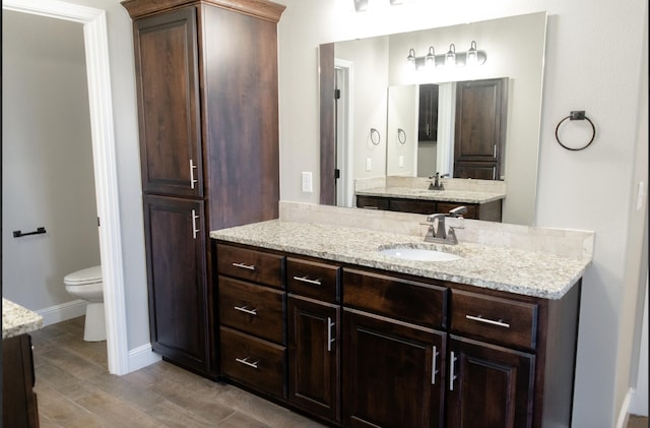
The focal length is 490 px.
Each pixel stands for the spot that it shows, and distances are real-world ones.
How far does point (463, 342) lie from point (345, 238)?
839 millimetres

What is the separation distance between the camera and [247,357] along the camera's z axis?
2.59 m

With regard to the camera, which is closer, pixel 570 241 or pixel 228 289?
pixel 570 241

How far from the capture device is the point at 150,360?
304 cm

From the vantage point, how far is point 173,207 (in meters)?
2.77

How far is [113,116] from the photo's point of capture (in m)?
2.73

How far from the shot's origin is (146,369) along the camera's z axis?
2979 millimetres

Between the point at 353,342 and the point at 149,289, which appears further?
the point at 149,289

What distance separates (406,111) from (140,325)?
2010mm

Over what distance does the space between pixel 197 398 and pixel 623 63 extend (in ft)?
8.29

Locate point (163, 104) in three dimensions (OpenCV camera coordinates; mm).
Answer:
(-891, -604, 2713)

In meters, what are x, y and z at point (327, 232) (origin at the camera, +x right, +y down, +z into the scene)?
(0.01, 0.10, 2.65)

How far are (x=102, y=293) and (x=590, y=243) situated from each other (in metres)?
2.91

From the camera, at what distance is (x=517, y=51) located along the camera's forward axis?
2.13 m

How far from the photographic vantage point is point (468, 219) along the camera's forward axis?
2.38 metres

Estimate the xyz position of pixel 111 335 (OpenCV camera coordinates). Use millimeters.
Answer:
(-1244, 709, 2869)

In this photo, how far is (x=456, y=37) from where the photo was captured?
7.52ft

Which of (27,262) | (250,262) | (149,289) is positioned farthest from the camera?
(27,262)

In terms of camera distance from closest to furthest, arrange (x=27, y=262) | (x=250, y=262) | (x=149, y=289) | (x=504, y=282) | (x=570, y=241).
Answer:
(x=504, y=282)
(x=570, y=241)
(x=250, y=262)
(x=149, y=289)
(x=27, y=262)

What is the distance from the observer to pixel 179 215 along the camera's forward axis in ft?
9.02

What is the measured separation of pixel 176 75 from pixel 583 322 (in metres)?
2.29

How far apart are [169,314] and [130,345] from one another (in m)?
0.30
